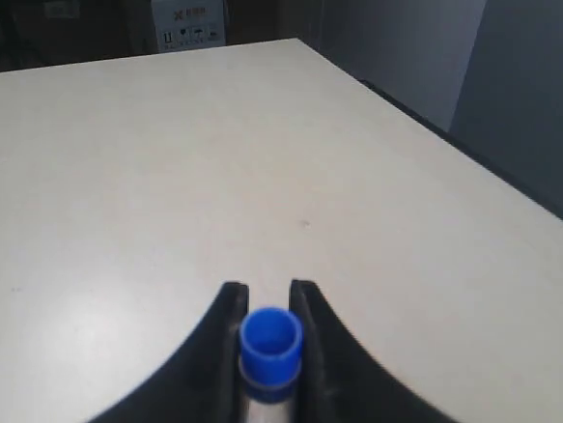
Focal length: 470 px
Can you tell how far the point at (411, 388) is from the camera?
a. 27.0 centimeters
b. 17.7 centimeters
a. 27.0 centimeters

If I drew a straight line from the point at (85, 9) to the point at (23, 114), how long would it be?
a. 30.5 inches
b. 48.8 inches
b. 48.8 inches

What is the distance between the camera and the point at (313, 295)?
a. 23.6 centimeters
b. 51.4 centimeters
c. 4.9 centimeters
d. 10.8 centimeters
d. 10.8 centimeters

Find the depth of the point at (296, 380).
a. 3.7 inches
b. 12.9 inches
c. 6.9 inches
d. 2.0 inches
a. 3.7 inches

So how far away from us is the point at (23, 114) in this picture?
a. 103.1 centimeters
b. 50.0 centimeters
b. 50.0 centimeters

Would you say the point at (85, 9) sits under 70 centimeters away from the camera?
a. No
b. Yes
a. No

